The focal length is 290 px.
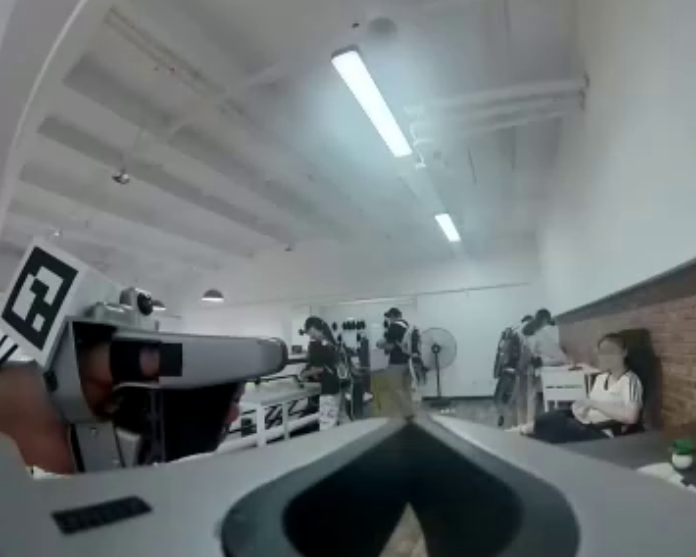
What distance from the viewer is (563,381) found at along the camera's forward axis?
188.5 cm

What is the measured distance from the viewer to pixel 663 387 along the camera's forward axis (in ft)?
3.449

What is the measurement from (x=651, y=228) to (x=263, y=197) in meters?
4.325

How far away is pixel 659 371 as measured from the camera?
1.104 metres

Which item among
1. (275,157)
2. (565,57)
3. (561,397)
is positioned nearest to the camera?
(565,57)

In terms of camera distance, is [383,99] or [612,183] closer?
[612,183]

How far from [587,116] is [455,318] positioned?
389.4 centimetres

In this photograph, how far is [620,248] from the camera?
4.424 feet

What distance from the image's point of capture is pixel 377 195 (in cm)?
425.2

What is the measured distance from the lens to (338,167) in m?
3.625

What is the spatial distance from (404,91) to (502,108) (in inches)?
33.43

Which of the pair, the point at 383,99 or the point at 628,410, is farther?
the point at 383,99

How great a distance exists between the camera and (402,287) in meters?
5.227

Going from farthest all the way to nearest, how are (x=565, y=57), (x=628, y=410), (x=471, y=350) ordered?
1. (x=471, y=350)
2. (x=565, y=57)
3. (x=628, y=410)

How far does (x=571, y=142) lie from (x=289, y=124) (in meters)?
2.703

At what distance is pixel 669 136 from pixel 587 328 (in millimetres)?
2535

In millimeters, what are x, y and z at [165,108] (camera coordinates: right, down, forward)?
(-1803, -1582, 2505)

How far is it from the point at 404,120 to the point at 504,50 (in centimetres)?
91.6

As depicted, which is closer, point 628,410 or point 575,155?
point 628,410

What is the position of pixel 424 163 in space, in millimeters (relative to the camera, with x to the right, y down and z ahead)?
(668, -1050, 2523)

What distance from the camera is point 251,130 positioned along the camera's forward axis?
2.851 meters

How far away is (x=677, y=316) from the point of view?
934 mm

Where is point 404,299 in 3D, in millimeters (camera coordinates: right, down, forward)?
(1011, 372, 5238)
